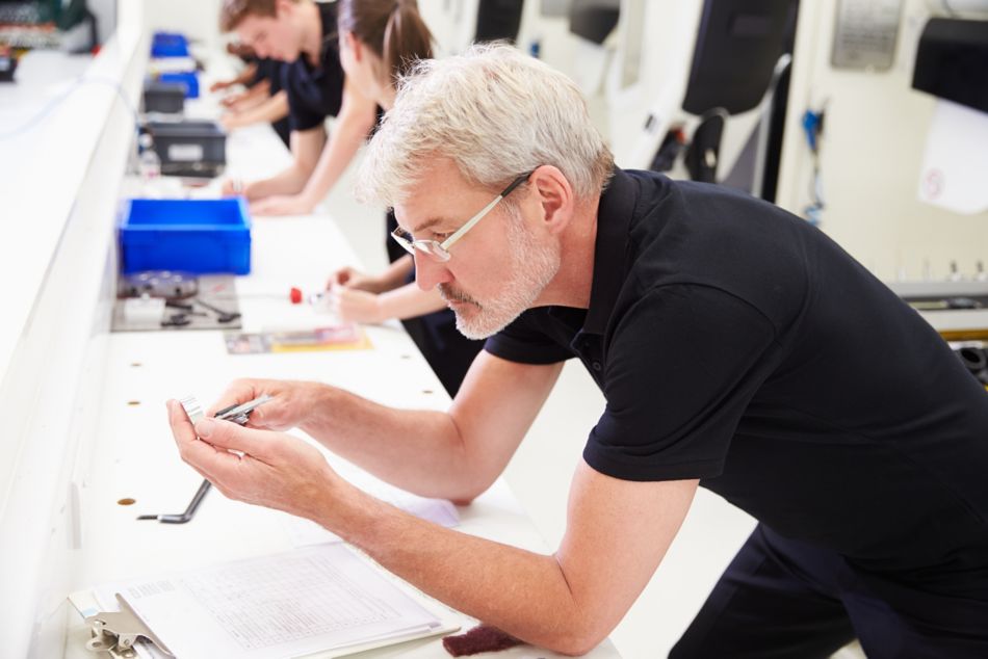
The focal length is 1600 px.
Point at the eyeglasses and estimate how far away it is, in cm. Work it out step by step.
Pixel: (448, 242)
Edge pixels: (409, 253), (534, 170)
Apparent span = √((534 − 409)² + (253 − 170)²) = 150 px
Physical span ≈ 13.1 cm
Depth = focal length × physical span / apparent span = 1600 × 13.1 / 150 = 139.7 cm
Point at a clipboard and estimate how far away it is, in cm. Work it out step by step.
Pixel: (148, 641)
Edge pixels: (70, 635), (469, 620)
Apparent span = √((469 − 70)² + (635 − 620)²) = 399 px
Physical span ≈ 33.2 cm
Depth = focal length × physical span / apparent span = 1600 × 33.2 / 399 = 133.1 cm
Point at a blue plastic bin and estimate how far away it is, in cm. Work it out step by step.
Pixel: (185, 236)
Edge pixels: (120, 235), (250, 236)
Apparent span = √((250 − 120)² + (236 − 235)²) = 130 px
Physical span ≈ 18.9 cm
Depth = focal length × physical span / apparent span = 1600 × 18.9 / 130 = 232.6 cm
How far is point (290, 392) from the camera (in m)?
1.55
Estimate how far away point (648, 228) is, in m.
1.36
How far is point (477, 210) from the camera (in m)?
1.37
